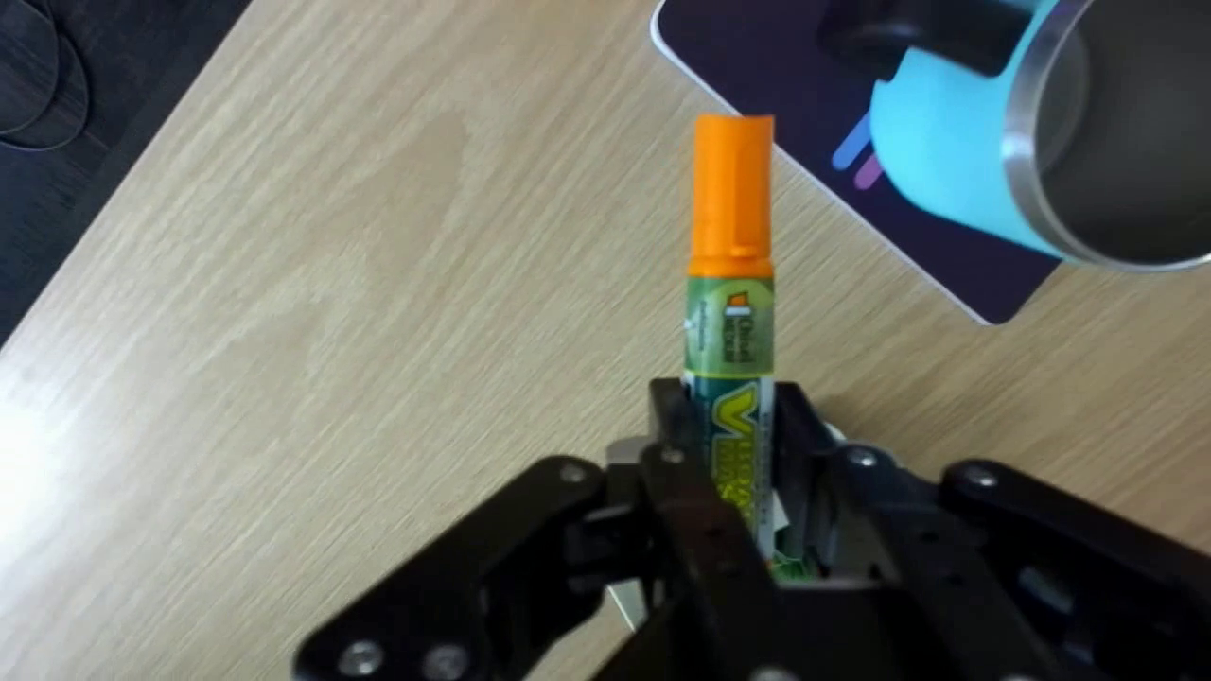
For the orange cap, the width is 1.7 cm.
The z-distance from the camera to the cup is 22.5 cm.
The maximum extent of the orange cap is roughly 3.5 cm.
